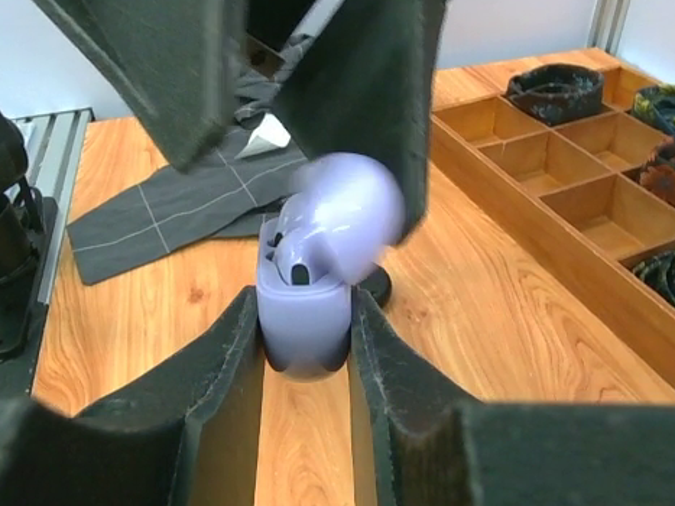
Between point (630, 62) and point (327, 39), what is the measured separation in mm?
770

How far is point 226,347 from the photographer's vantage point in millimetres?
102

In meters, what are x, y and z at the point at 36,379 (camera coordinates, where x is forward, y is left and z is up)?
(0.390, 0.208, -0.088)

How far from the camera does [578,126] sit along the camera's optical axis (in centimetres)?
53.8

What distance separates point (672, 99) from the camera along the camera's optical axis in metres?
0.55

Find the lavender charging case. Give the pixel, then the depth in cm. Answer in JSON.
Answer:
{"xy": [302, 302], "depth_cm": 11.1}

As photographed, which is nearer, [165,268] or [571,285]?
[571,285]

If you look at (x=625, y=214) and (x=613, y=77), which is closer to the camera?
(x=625, y=214)

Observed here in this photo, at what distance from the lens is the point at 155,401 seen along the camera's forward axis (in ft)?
0.25

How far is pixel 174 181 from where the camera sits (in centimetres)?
54.7

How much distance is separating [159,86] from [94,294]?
39.1cm

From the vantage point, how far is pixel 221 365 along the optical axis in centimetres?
9.5

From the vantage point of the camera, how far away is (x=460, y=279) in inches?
17.66

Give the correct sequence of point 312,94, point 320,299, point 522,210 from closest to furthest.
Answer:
point 320,299
point 312,94
point 522,210

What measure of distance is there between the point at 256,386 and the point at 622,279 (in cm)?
33.1

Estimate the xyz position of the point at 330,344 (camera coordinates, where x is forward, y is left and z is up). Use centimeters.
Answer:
(11.6, 0.1, -1.9)

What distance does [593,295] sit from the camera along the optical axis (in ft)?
1.34

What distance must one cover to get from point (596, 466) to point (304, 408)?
0.35 metres
